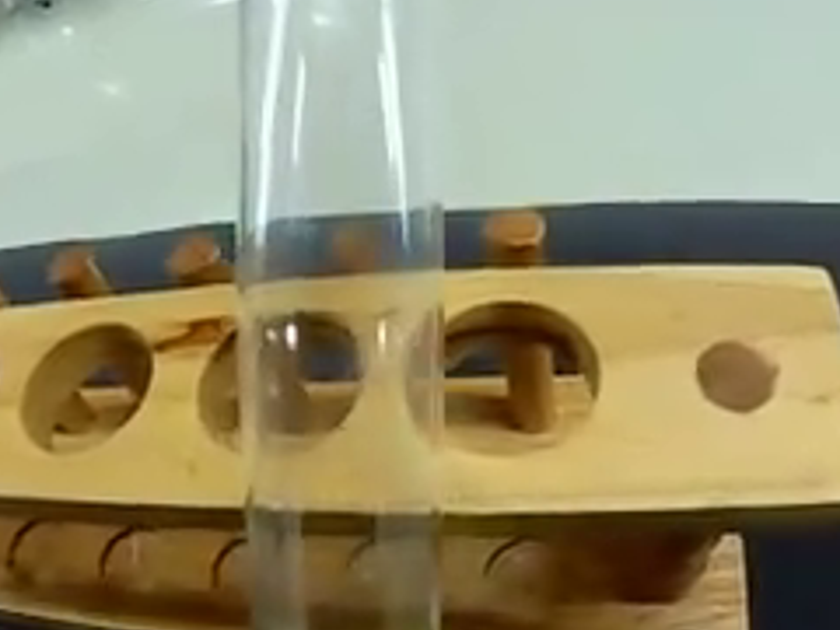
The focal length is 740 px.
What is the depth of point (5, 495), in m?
0.096
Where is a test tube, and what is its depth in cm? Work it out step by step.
Position in the image: (320, 313)
Endpoints: (250, 518), (435, 518)
Size in the image = 435 - 250 = 185 px
Physical size ≈ 2.1 cm
Distance from the camera = focal length * physical size / size in the image = 740 * 2.1 / 185 = 8.4 cm
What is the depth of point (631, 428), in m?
0.081
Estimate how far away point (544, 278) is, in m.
0.094
